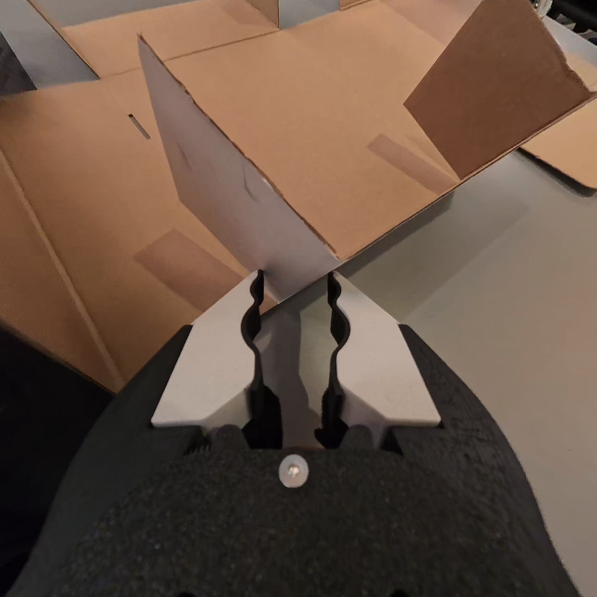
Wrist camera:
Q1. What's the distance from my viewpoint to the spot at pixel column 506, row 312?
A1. About 20.8 cm

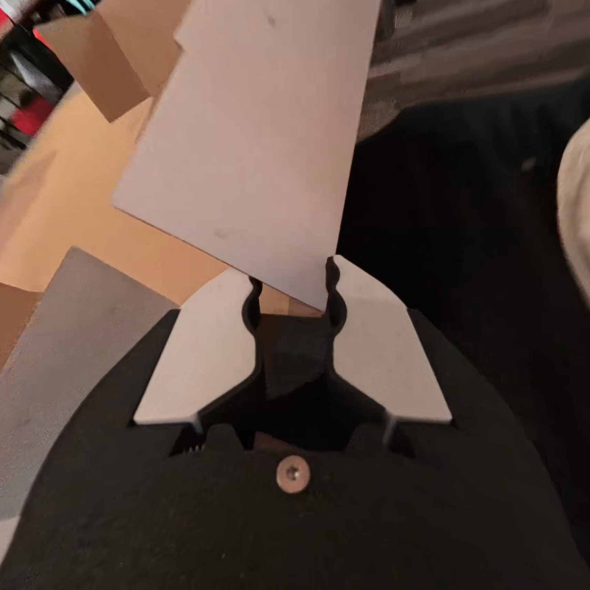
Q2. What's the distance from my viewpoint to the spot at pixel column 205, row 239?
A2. About 9.8 cm

